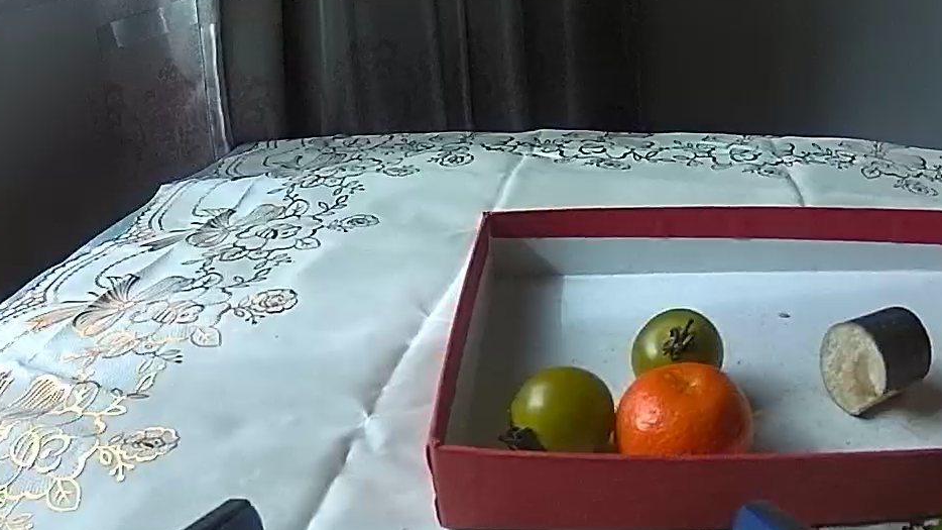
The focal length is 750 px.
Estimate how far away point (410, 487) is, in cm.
24.8
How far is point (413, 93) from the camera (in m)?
0.859
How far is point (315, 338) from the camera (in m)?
0.339
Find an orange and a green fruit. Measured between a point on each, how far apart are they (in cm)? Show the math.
Orange: at (685, 408), depth ≈ 22.0 cm
Green fruit: at (562, 408), depth ≈ 23.2 cm
Gap across the image ≈ 3.6 cm
Depth gap = 23.2 − 22.0 = 1.2 cm
Straight-line distance = √(gap across the image² + depth gap²) = √(3.6² + 1.2²) = 3.8 cm
